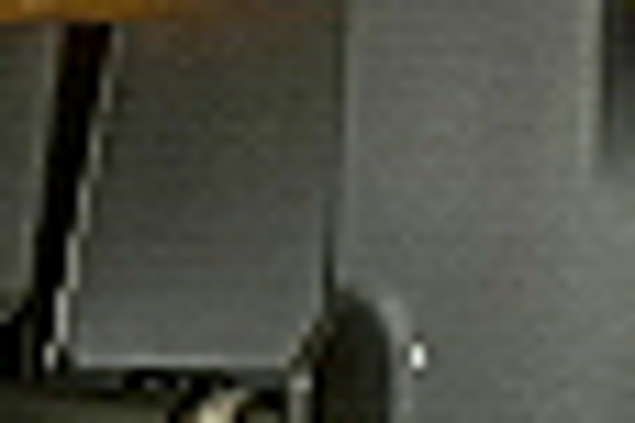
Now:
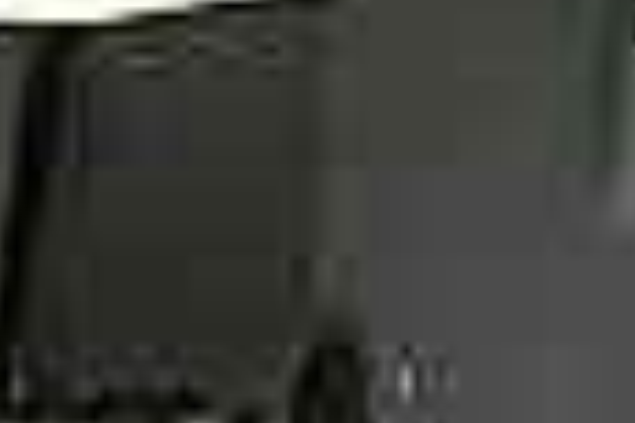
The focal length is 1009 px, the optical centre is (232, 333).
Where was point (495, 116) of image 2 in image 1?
[508, 103]
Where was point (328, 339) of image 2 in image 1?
[348, 319]
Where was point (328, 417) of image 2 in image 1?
[347, 393]
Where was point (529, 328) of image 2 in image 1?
[539, 306]
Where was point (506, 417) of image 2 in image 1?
[518, 391]
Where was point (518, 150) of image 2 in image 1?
[529, 135]
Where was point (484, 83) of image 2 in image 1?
[497, 71]
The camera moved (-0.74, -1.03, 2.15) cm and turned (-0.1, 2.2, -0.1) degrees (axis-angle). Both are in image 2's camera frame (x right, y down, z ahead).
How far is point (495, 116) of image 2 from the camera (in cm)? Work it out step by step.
Same point in image 1: (508, 103)
Lens distortion: small
Corrected for the turn = (508, 103) rotated by (0.1, -2.2, 0.1) degrees = (467, 104)
Shift in x = 467 - 495 = -28 px
Pixels from centre = 467 - 232 = 235 px
Depth = (focal length × move right - pixels from centre × move ahead) / shift = (1009 × (-0.74) - 235 × 2.15) / (-28) = (-746.66 - 505.25) / (-28) = -1251.91 / (-28) = 44.7 cm
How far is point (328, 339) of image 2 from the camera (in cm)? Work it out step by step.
Same point in image 1: (348, 319)
Lens distortion: small
Corrected for the turn = (348, 319) rotated by (0.1, -2.2, 0.1) degrees = (309, 317)
Shift in y = 317 - 339 = -22 px
Pixels from centre = 317 - 333 = -16 px
Depth = (focal length × move down - pixels from centre × move ahead) / shift = (1009 × (-1.03) - (-16) × 2.15) / (-22) = (-1039.27 - (-34.4)) / (-22) = -1004.87 / (-22) = 45.7 cm
